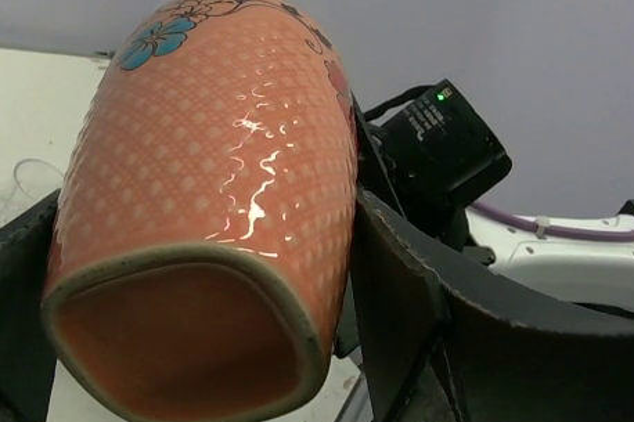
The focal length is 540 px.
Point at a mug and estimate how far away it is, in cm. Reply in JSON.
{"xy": [197, 281], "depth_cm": 9.1}
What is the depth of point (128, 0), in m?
0.985
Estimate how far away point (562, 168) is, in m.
0.770
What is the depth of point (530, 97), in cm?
78.3
